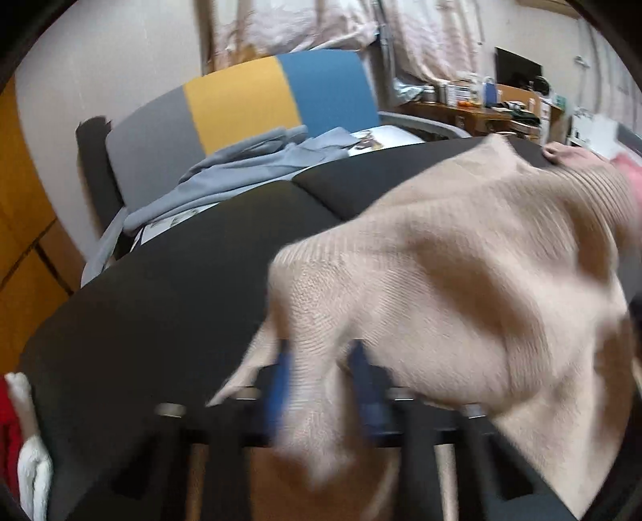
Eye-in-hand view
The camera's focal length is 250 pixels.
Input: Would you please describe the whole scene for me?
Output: A gripper is positioned over a dark surface with a beige knitted garment spread across it. Behind it are a grey-blue garment and a backrest with grey, yellow and blue panels. In the background there are patterned curtains and a cluttered desk with a dark screen above it.
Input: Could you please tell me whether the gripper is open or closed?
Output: The gripper is open, with a clear gap between its two jaws.
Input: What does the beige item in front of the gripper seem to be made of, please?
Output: Knitted fabric
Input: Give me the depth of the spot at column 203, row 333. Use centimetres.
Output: Roughly 20.7 centimetres
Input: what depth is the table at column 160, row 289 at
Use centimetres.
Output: Roughly 27.0 centimetres
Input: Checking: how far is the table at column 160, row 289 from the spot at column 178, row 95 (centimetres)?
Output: Roughly 85.8 centimetres
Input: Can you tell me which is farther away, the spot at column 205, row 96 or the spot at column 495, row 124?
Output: The spot at column 495, row 124
